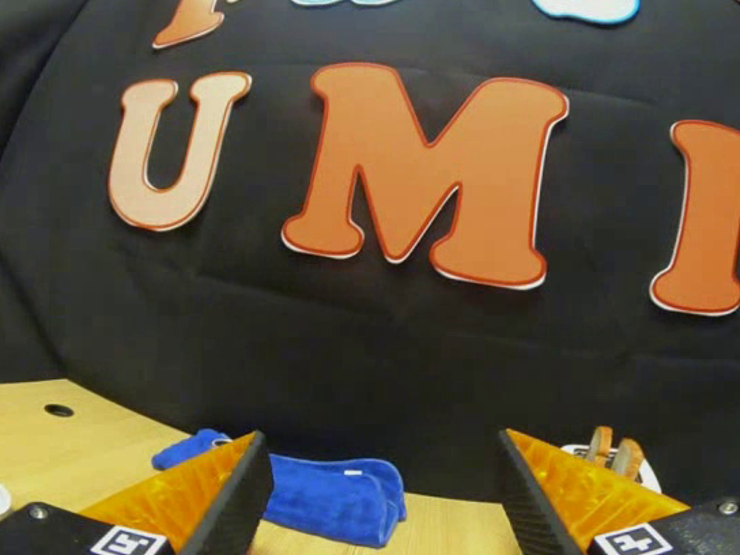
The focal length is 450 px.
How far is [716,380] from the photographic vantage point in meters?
0.41

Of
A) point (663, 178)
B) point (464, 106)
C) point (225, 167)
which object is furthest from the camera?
point (225, 167)

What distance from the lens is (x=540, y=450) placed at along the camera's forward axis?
126 millimetres

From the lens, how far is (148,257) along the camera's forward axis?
651mm

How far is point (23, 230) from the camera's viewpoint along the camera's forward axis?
714mm

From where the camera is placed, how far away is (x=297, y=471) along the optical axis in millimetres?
587

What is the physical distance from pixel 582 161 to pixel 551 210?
84 mm

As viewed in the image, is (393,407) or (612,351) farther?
(393,407)

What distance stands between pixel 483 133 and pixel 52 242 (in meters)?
0.81

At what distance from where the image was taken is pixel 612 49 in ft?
1.54

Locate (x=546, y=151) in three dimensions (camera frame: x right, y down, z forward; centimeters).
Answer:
(21.8, -17.4, 48.9)

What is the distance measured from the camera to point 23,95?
2.427 ft

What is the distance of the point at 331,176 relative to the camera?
22.22 inches

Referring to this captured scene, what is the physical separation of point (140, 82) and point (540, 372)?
2.957 ft

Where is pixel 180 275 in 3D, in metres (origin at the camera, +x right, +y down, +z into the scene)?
(-0.294, 0.000, 0.635)

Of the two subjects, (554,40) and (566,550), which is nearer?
(566,550)

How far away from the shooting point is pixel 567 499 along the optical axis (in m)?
0.10

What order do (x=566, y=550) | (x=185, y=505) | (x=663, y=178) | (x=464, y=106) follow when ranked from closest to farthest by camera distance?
(x=566, y=550)
(x=185, y=505)
(x=663, y=178)
(x=464, y=106)

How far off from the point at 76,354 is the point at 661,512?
904mm

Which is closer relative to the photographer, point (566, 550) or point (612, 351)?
point (566, 550)

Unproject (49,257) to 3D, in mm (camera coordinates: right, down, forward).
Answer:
(-641, -33, 705)

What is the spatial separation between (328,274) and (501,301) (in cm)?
22.4

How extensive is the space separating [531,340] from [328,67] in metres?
0.52
